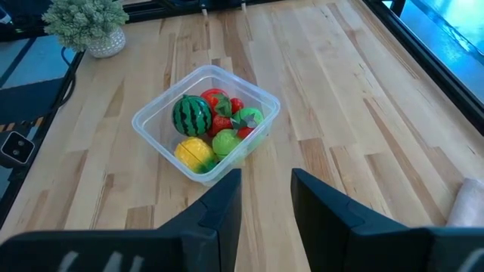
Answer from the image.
(1) To approach the striped watermelon from its side facing toward the gripper, should you come in from the left or right, in the camera's view?
Solution: Right.
(2) Should someone push the striped watermelon rightward, as the camera sees it, to bring it within the gripper's reach?
Solution: Yes.
